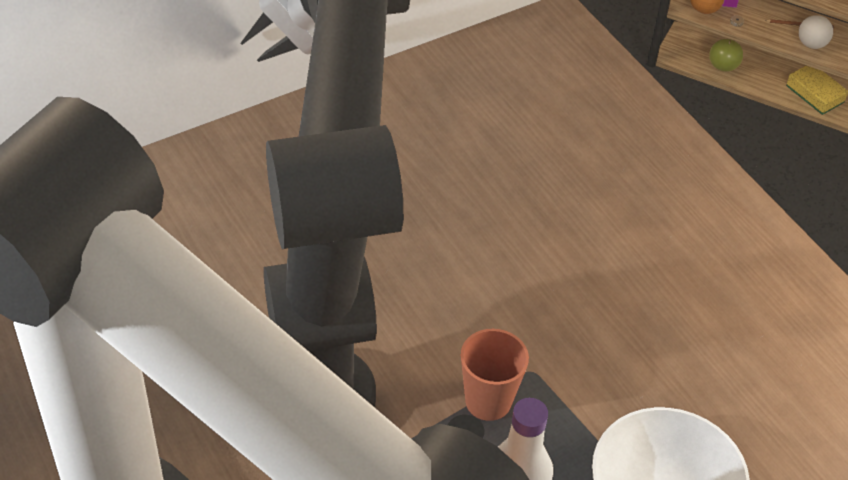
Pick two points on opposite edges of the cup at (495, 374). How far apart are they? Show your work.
Actual span ≈ 9.5 cm
Endpoints: (495, 329), (495, 419)
Apparent span = 419 - 329 = 90 px
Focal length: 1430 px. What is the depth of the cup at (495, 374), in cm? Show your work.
Distance from the camera = focal length · actual span / apparent span = 1430 · 9.5 / 90 = 150.9 cm
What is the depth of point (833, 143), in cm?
292.5
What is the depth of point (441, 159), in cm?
174.4
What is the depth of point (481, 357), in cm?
149.9
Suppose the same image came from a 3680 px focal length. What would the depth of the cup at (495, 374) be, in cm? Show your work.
Distance from the camera = focal length · actual span / apparent span = 3680 · 9.5 / 90 = 388.4 cm
